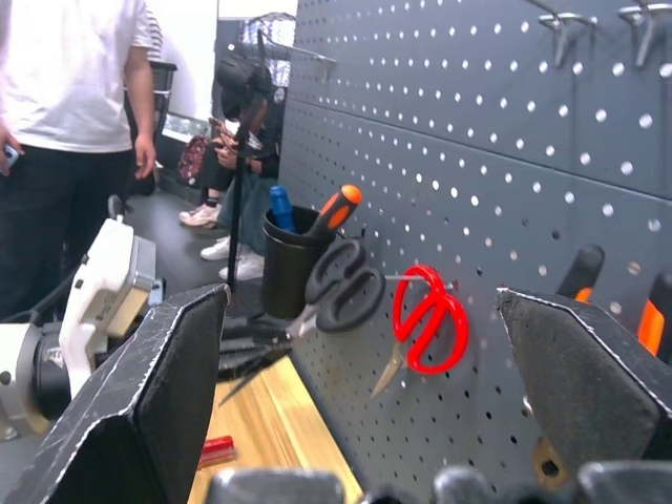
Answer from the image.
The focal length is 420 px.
Q: How far back from the lens is the surface at 617,106? In cm, please. No need to be exact. Answer in a sentence.
A: The camera sees the surface at 617,106 at a depth of 22cm.
Q: Compute the depth of the surface at 103,85 in camera coordinates. In cm, please. No need to be exact. Answer in a sentence.
A: The surface at 103,85 is at a depth of 113cm.
Q: Range to the surface at 428,191? In cm, please. No need to be exact. Answer in a sentence.
A: The surface at 428,191 appears at a camera distance of 36cm.
Q: Between the surface at 549,269 and the surface at 103,85, how far is it? In cm, please. No need to be exact. Answer in a sentence.
A: The segment joining the surface at 103,85 and the surface at 549,269 has a length of 124cm.
Q: Depth to the surface at 116,155, please. In cm, please. No need to be exact. Answer in a sentence.
A: From where the picture was taken, the surface at 116,155 is about 122cm away.
Q: How far is the surface at 492,271 from me, looking through this camera? In cm, please. No need to be exact. Answer in a sentence.
A: The surface at 492,271 appears at a camera distance of 30cm.
Q: Give the depth of the surface at 549,269 relative to the camera. In cm, please. No need to be exact. Answer in a sentence.
A: The surface at 549,269 sits 26cm from the camera.
Q: camera to the surface at 612,381 distance pls
In cm, please. No need to be exact. Answer in a sentence.
A: In this image, the depth of the surface at 612,381 is roughly 7cm.
